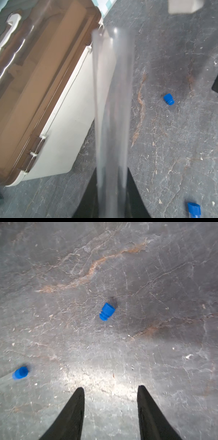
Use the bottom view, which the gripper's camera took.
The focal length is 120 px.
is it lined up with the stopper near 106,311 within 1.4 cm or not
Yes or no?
No

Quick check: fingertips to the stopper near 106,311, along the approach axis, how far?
9.0 cm.

